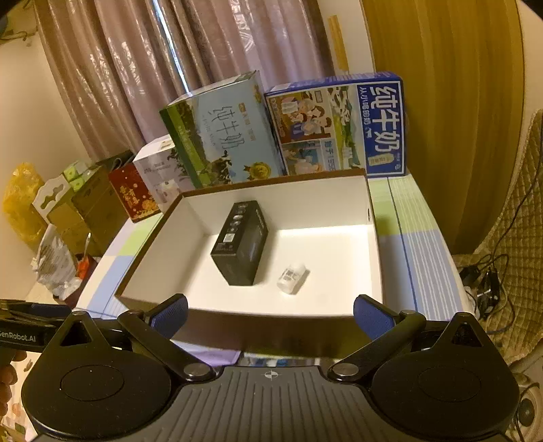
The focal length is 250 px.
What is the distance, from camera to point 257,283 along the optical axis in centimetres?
41.3

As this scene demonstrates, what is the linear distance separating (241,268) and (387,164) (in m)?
0.388

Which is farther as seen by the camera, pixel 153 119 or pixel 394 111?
pixel 153 119

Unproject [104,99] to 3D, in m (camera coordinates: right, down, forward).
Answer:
(-1.135, -0.920, 1.264)

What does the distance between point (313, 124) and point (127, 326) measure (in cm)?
50.6

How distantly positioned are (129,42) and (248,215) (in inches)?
58.78

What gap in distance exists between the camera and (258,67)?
3.680ft

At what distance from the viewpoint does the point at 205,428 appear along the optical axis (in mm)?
37

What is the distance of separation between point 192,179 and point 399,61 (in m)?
0.566

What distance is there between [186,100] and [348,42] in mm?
565

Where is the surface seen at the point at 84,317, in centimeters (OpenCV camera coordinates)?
(-6.8, 3.0, 7.0)

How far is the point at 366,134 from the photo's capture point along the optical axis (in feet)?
1.558

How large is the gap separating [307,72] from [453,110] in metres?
0.922

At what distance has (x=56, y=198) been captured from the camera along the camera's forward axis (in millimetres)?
1134

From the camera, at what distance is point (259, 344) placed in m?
0.290

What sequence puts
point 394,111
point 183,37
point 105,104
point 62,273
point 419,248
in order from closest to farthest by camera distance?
point 419,248 → point 394,111 → point 62,273 → point 183,37 → point 105,104

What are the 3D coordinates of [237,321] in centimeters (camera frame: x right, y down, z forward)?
(-3.4, 8.8, 24.9)

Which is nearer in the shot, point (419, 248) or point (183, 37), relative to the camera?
point (419, 248)

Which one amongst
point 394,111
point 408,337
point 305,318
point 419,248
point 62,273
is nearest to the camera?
point 408,337

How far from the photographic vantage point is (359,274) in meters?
0.373

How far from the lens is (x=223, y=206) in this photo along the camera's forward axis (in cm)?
47.4

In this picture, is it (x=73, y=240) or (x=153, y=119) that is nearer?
(x=73, y=240)

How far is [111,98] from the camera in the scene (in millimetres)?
1235
